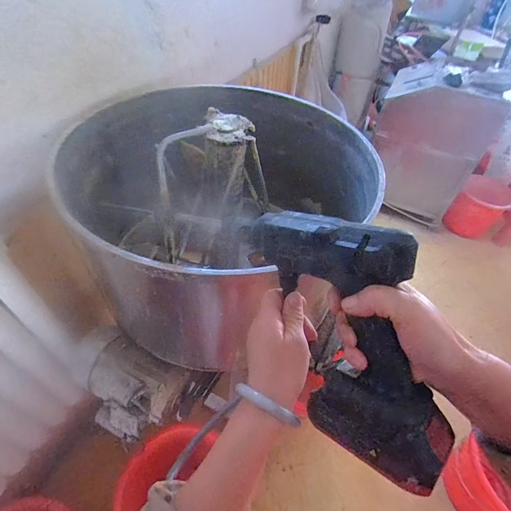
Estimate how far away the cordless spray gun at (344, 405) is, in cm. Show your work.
Edge pixels: (324, 215), (424, 497)
Real span ≈ 27.4 cm
Span in pixels = √((424 - 324)² + (497 - 215)²) = 299 px
Focal length ≈ 320 px
Distance = focal length · real span / span in pixels = 320 · 27.4 / 299 = 29.3 cm
